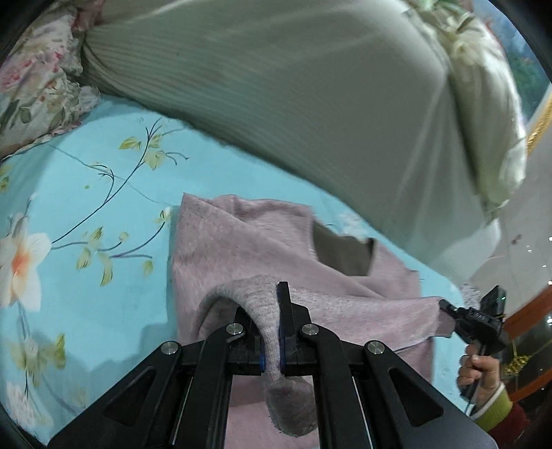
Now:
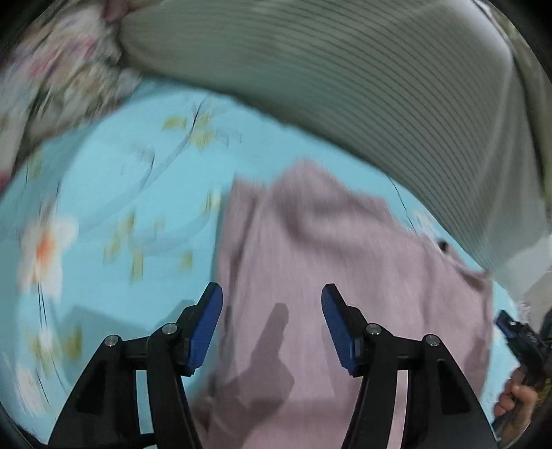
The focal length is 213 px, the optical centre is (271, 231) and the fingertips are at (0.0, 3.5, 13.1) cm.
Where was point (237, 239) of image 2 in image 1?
[189, 247]
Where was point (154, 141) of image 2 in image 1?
[112, 159]
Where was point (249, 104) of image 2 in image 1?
[194, 125]
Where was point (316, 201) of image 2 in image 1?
[253, 211]
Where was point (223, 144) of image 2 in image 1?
[172, 162]
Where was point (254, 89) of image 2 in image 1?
[198, 110]
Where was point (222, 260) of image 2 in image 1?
[177, 267]
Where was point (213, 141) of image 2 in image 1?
[164, 159]
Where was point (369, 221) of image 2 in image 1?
[299, 227]
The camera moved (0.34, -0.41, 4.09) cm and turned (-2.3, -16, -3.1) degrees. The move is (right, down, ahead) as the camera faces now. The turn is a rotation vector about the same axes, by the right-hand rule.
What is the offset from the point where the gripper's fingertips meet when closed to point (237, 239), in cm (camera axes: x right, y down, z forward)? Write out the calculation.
Same point in image 1: (189, 247)
Lens distortion: too large to triangulate
Depth by eye ≈ 16.5 cm
Right of the camera = (x - centre x) × depth / focal length = (237 - 271) × 16.5 / 213 = -2.6 cm
Down from the camera = (y - centre y) × depth / focal length = (239 - 231) × 16.5 / 213 = 0.6 cm
Offset = (right, down, depth) - fingertips = (-2.6, 0.6, 16.5) - (0.0, 3.5, 13.1) = (-2.6, -2.9, 3.4) cm
Between the fingers? no
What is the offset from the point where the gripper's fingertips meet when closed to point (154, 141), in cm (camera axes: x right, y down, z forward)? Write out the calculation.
Same point in image 1: (112, 159)
Lens distortion: too large to triangulate
Depth by eye ≈ 19.9 cm
Right of the camera ≈ -13.2 cm
Down from the camera ≈ -10.1 cm
Offset = (right, down, depth) - fingertips = (-13.2, -10.1, 19.9) - (0.0, 3.5, 13.1) = (-13.2, -13.6, 6.8) cm
Between the fingers? no
